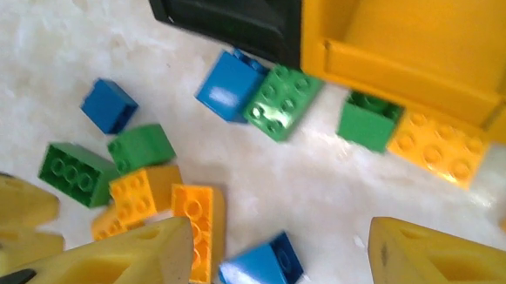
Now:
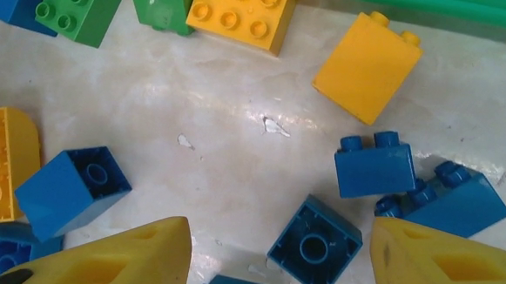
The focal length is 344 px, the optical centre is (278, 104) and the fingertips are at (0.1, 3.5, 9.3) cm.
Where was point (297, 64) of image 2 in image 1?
[481, 196]
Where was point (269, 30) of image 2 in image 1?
[470, 172]
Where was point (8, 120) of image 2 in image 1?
[212, 199]
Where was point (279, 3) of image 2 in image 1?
[482, 149]
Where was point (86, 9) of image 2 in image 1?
[293, 116]
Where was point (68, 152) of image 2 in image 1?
[270, 245]
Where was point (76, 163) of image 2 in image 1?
[274, 251]
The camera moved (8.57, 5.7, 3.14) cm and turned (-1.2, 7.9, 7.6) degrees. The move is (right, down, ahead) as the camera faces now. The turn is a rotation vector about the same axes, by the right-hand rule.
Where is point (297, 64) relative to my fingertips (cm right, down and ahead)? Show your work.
Match in image 1: (481, 196)
Lens distortion: small
Without the rotation = (481, 196) rotated by (1.2, -7.9, -7.6) degrees = (430, 160)
Parallax in x = 430 - 297 = 133 px
Pixels from centre = 430 - 278 = 152 px
Depth = (focal length · move right - pixels from centre · move ahead) / parallax = (344 · 8.57 - 152 · 3.14) / 133 = (2948.08 - 477.28) / 133 = 2470.8 / 133 = 18.6 cm
Right of the camera = (x - centre x) · depth / focal length = (297 - 278) · 18.6 / 344 = 1.0 cm
Down from the camera = (y - centre y) · depth / focal length = (64 - 104) · 18.6 / 344 = -2.2 cm
From the fingertips = (right, down, depth) - fingertips = (1.0, -2.2, 18.6) - (0.1, 3.5, 9.3) = (0.9, -5.7, 9.3) cm
Between the fingers? no
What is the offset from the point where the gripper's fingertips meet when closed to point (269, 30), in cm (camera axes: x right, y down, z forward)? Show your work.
Match in image 1: (470, 172)
Lens distortion: small
Without the rotation = (470, 172) rotated by (1.2, -7.9, -7.6) degrees = (418, 139)
Parallax in x = 418 - 269 = 149 px
Pixels from centre = 418 - 278 = 140 px
Depth = (focal length · move right - pixels from centre · move ahead) / parallax = (344 · 8.57 - 140 · 3.14) / 149 = (2948.08 - 439.6) / 149 = 2508.48 / 149 = 16.8 cm
Right of the camera = (x - centre x) · depth / focal length = (269 - 278) · 16.8 / 344 = -0.4 cm
Down from the camera = (y - centre y) · depth / focal length = (30 - 104) · 16.8 / 344 = -3.6 cm
From the fingertips = (right, down, depth) - fingertips = (-0.4, -3.6, 16.8) - (0.1, 3.5, 9.3) = (-0.5, -7.1, 7.5) cm
Between the fingers? no
